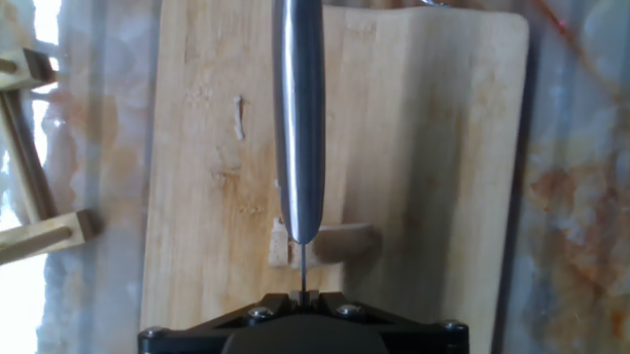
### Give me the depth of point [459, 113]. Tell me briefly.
30.0 cm from the camera.

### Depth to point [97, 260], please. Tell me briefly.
Approximately 32.6 cm.

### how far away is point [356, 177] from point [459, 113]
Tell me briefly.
7.8 cm or so.

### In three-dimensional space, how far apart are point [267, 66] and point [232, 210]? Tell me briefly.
Around 9.7 cm.

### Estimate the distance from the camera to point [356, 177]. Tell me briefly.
30.5 cm or so.

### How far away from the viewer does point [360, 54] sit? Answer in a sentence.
It's about 29.8 cm away.

